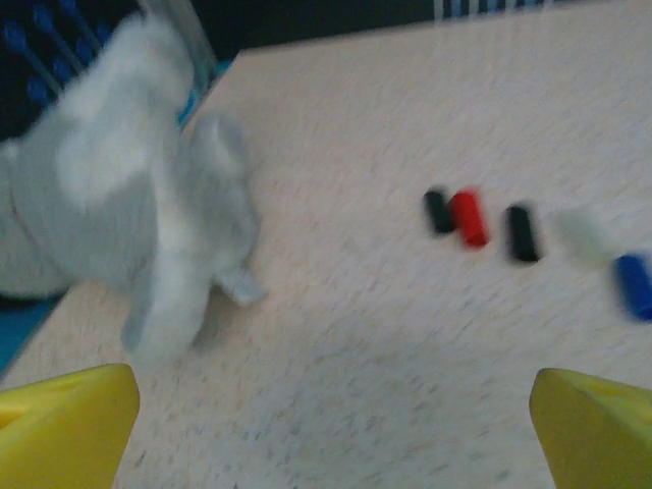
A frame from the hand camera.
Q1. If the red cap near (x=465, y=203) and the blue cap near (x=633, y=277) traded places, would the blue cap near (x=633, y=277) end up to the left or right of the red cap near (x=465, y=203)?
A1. left

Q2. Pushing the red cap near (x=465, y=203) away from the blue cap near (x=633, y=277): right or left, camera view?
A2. left

